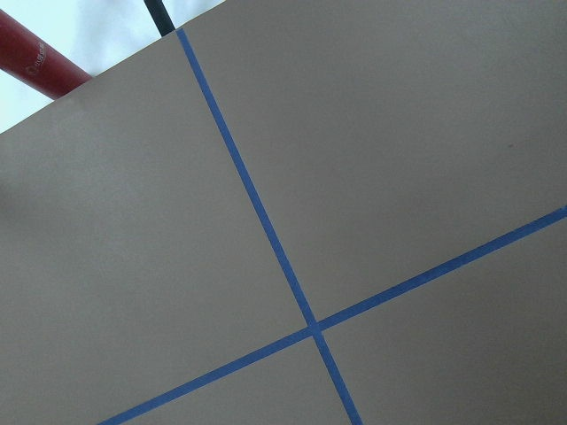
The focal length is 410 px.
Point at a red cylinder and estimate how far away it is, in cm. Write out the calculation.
Position in the image: (28, 57)
Edge pixels: (20, 79), (46, 43)
Size in pixels = sqrt((46 - 20)^2 + (79 - 43)^2) = 44 px
Physical size ≈ 6.0 cm
Distance from the camera = focal length * physical size / size in pixels = 410 * 6.0 / 44 = 55.9 cm
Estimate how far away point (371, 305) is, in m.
0.41
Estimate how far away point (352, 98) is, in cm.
45.3
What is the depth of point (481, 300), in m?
0.40
